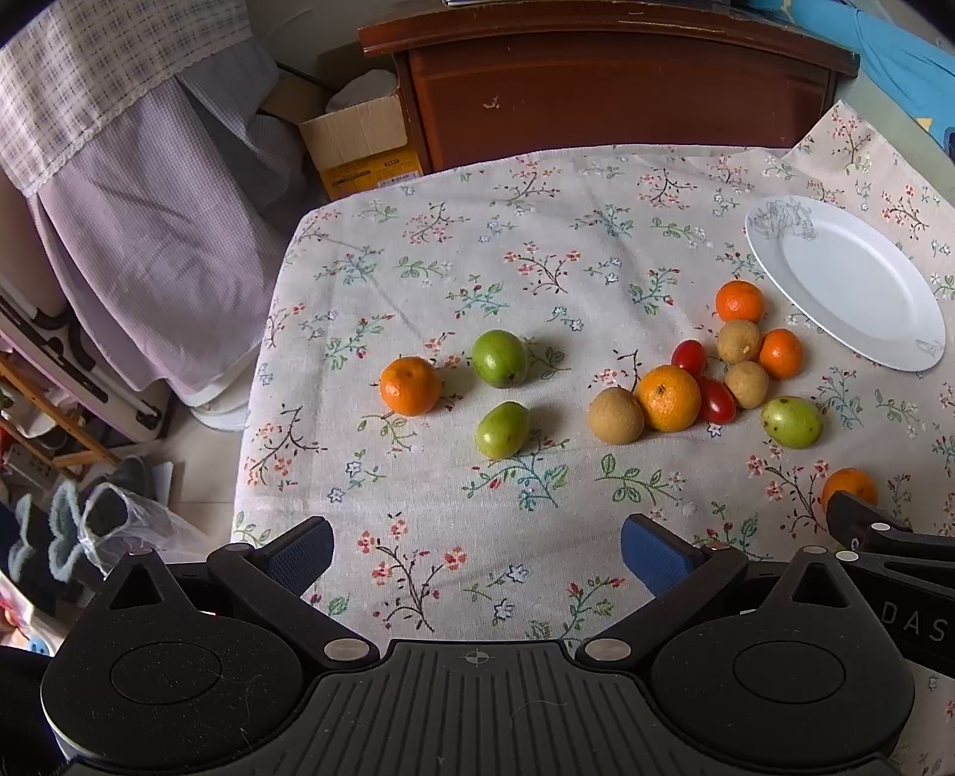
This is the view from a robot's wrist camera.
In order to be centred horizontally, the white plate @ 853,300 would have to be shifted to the left.
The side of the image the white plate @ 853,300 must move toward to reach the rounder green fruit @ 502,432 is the left.
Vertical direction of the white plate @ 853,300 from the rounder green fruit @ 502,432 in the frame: up
